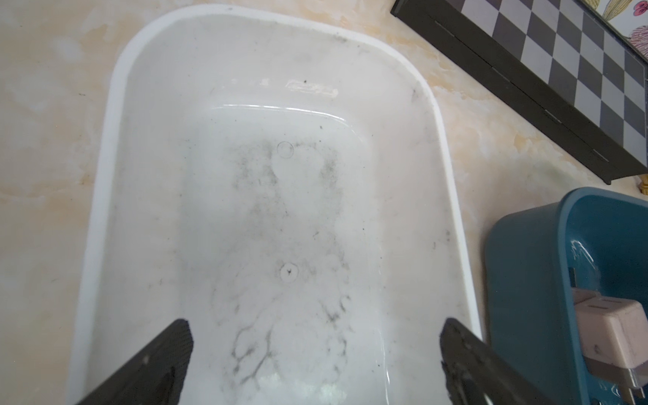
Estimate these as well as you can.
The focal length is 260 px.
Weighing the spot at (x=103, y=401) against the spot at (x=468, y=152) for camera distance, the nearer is the spot at (x=103, y=401).
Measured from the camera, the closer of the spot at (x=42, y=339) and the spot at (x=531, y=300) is the spot at (x=42, y=339).
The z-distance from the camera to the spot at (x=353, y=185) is twenty centimetres.
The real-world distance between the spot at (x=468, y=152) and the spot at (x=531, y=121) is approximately ten centimetres.
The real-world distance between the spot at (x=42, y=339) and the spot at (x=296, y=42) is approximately nineteen centimetres.
